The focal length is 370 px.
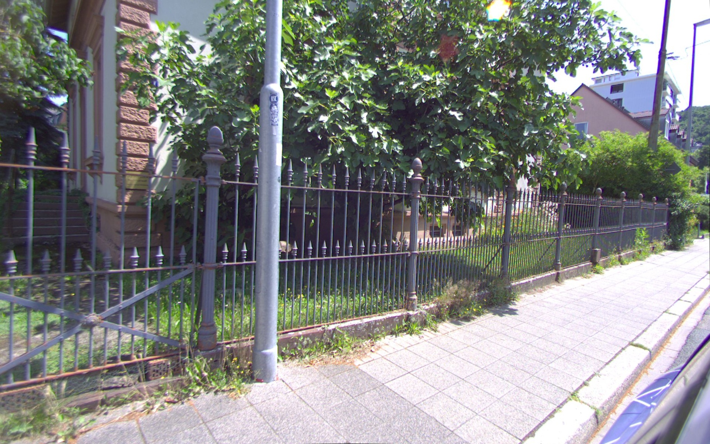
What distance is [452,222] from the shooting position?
32.2ft

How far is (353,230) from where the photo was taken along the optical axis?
6.56 meters

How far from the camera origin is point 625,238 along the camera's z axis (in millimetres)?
9385

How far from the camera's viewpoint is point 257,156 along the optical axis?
13.0 feet

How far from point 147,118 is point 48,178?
12448 millimetres

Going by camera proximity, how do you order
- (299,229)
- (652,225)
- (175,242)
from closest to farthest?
(175,242)
(299,229)
(652,225)

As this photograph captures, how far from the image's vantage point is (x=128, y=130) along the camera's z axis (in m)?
5.45

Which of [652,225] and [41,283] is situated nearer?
[41,283]

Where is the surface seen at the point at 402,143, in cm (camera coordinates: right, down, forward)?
(65, -88, 451)

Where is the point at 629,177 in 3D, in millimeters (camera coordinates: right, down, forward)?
(11155, -1546, 14689)

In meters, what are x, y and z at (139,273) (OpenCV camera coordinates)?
(-2.84, 0.73, 4.95)

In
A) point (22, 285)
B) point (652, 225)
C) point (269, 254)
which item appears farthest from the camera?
point (652, 225)

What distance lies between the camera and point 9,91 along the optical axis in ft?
13.3

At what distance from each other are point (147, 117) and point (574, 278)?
7437mm

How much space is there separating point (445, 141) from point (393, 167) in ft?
2.38

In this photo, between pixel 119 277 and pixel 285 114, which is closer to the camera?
pixel 285 114

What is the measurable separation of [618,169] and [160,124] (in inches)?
659

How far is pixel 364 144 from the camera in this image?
4271 millimetres

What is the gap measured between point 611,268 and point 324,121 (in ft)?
24.9

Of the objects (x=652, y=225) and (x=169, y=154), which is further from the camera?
(x=652, y=225)

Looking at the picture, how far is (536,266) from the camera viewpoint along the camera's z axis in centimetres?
609

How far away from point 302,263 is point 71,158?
3.88m

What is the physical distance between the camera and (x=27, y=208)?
314 inches
